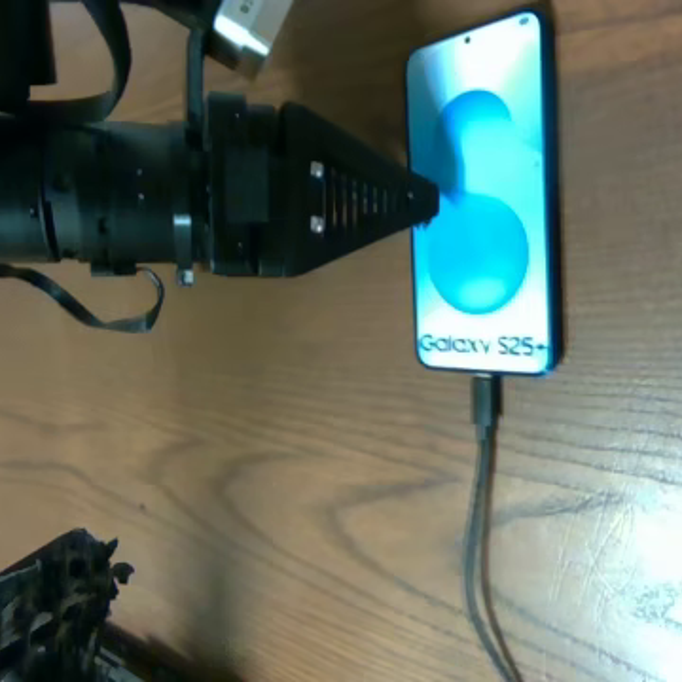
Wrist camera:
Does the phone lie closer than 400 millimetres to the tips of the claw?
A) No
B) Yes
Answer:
B
